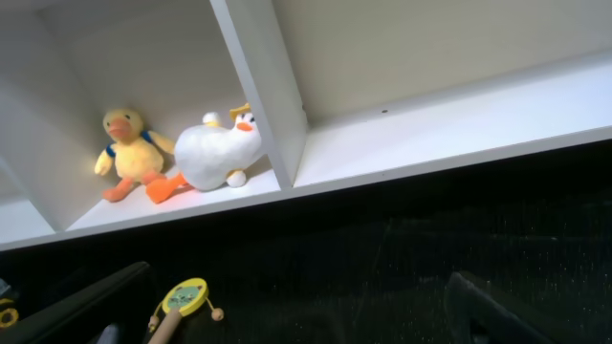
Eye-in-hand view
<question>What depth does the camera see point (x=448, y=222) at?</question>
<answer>Its depth is about 33.8 cm.</answer>
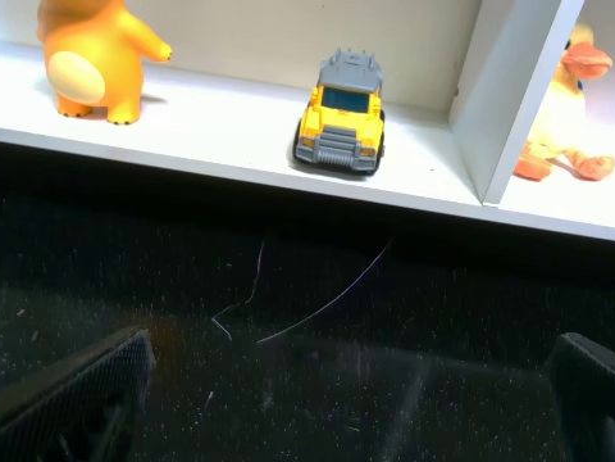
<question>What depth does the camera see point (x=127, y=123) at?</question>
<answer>Its depth is about 32.8 cm.</answer>
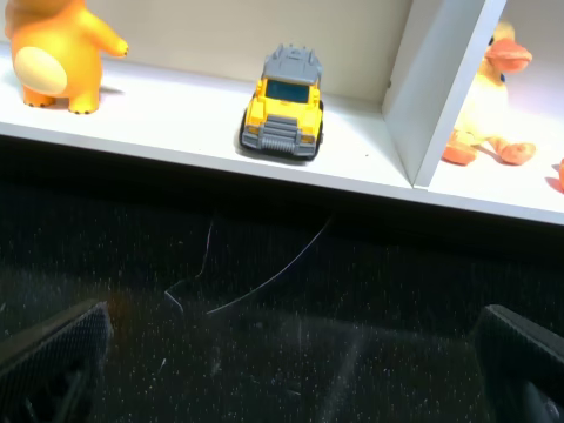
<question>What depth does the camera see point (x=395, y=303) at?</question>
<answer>Its depth is about 32.2 cm.</answer>
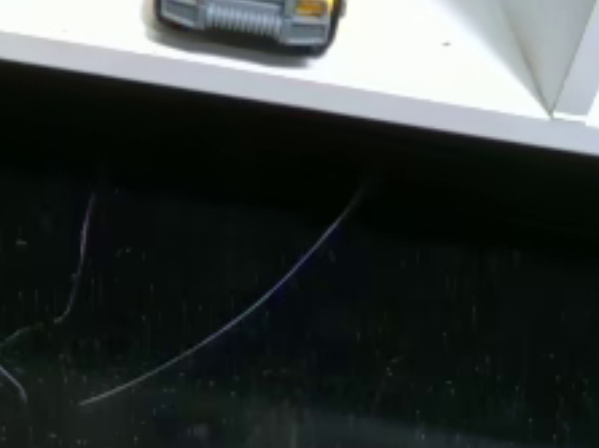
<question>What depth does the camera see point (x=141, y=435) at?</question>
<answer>Its depth is about 28.0 cm.</answer>
